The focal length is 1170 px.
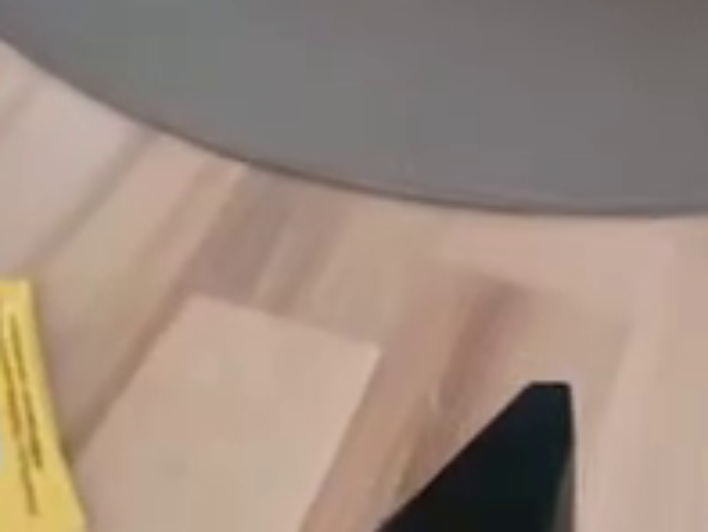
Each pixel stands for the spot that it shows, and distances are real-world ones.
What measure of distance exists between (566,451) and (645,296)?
158 millimetres

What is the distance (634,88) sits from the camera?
11.31 inches

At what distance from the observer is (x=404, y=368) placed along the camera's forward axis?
228mm

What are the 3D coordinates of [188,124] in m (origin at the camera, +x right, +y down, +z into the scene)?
(-0.036, -0.032, 0.273)

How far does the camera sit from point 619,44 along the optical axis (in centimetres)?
29.9

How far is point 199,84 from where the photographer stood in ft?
0.932

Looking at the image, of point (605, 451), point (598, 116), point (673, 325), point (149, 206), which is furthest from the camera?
point (598, 116)

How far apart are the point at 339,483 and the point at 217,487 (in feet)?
0.069

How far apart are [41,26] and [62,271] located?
8.2cm

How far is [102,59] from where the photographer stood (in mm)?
289

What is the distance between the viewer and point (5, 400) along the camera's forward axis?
21.8 centimetres

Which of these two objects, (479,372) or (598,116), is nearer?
(479,372)

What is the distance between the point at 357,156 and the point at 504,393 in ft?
0.237

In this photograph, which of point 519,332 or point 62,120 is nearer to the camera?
point 519,332

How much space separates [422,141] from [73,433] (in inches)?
4.03

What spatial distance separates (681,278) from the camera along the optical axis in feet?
0.802

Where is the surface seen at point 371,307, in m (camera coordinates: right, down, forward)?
(0.005, 0.008, 0.238)

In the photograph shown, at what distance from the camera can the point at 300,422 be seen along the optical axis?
0.219 m

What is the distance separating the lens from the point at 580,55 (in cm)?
29.6

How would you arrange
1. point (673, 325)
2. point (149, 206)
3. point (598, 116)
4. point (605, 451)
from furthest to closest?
point (598, 116)
point (149, 206)
point (673, 325)
point (605, 451)

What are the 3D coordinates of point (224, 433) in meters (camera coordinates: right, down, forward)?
(-0.022, 0.030, 0.218)

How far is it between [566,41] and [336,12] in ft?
0.197
